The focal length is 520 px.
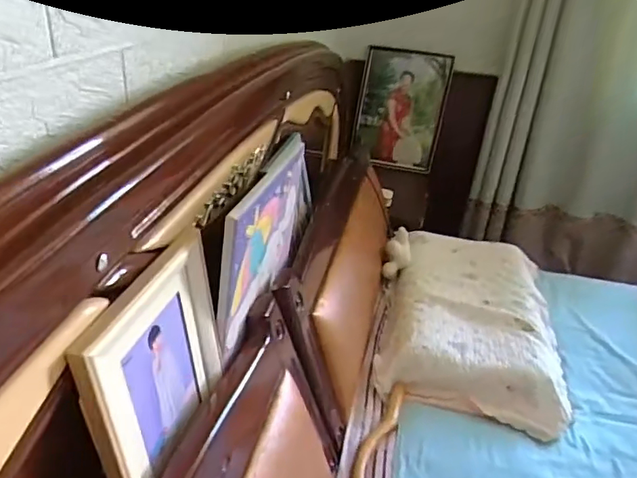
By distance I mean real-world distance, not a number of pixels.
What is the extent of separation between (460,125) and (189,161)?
4.388 ft

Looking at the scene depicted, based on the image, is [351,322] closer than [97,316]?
No

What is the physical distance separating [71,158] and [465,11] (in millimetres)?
1509

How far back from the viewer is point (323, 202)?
1.09 metres

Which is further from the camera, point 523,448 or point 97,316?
point 523,448

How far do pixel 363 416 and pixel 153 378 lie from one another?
56.5 cm

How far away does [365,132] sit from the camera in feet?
6.03

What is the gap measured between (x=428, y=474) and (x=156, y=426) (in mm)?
549

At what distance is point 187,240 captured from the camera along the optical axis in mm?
593

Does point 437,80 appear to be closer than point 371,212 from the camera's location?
No

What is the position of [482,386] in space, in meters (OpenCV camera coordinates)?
(0.351, 0.318, 1.147)

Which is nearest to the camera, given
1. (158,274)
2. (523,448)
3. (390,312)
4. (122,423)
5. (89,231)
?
(89,231)

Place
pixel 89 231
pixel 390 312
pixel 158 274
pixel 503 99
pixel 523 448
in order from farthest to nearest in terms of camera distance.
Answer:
pixel 503 99, pixel 390 312, pixel 523 448, pixel 158 274, pixel 89 231

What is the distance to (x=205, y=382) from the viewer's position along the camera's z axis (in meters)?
0.66

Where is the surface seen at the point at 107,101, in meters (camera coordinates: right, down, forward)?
(-0.203, -0.132, 0.493)

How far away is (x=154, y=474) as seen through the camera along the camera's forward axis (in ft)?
1.80

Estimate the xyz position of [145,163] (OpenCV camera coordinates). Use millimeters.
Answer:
(-165, -72, 490)

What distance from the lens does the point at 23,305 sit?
36.7 cm

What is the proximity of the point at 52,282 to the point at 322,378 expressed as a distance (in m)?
0.60

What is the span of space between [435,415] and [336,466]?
24.4cm

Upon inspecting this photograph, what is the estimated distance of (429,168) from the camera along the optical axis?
179.3 centimetres

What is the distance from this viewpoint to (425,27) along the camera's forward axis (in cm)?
172.3

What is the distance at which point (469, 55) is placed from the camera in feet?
5.43
